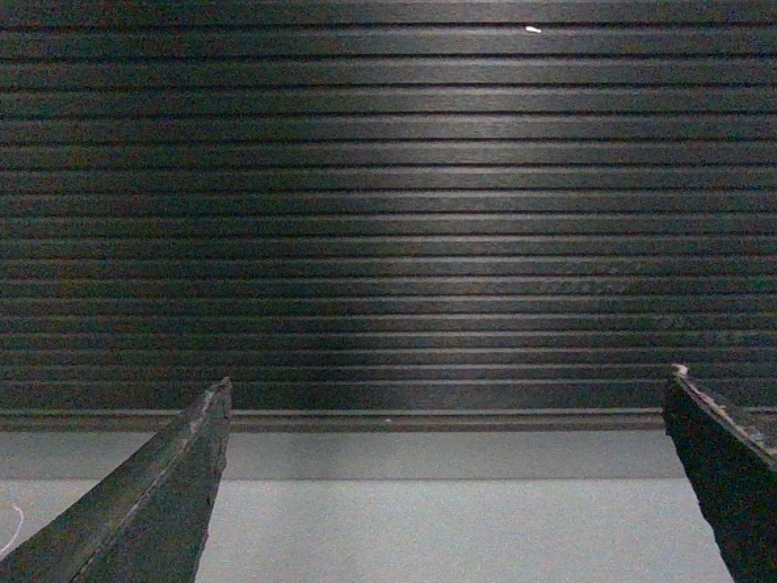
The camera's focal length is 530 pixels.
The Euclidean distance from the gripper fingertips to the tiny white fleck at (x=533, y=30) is 38.8 cm.
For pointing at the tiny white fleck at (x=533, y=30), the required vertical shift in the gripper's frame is up.
